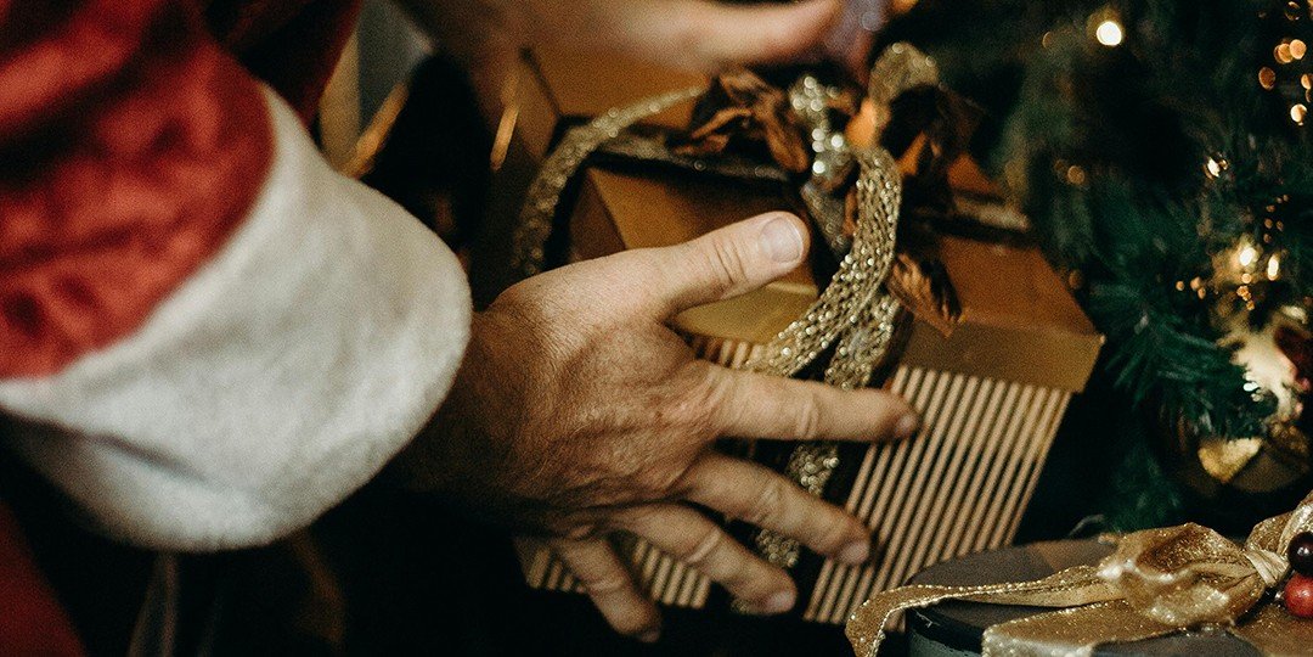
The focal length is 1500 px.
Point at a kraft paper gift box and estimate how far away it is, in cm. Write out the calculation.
Pixel: (930, 368)
Opposite edges: (514, 105), (1024, 499)
Apparent size = sqrt((1024 - 514)^2 + (499 - 105)^2) = 644 px
Actual size: about 25.0 cm
Depth = focal length * actual size / apparent size = 1500 * 25.0 / 644 = 58.2 cm
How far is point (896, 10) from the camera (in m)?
0.753
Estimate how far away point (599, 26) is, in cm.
72.1
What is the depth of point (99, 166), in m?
0.387
